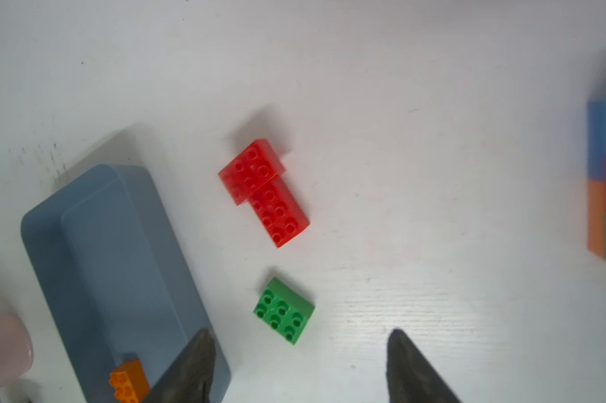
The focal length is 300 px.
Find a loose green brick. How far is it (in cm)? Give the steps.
Location: (285, 309)
Edge pixels: (261, 294), (305, 326)
Size in the image = √((305 - 261)² + (326 - 294)²) = 54 px
Actual size ≈ 4.7 cm
Depth = focal length · actual size / size in the image = 300 · 4.7 / 54 = 26.1 cm
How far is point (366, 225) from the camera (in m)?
0.258
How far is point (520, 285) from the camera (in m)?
0.225
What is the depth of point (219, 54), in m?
0.286
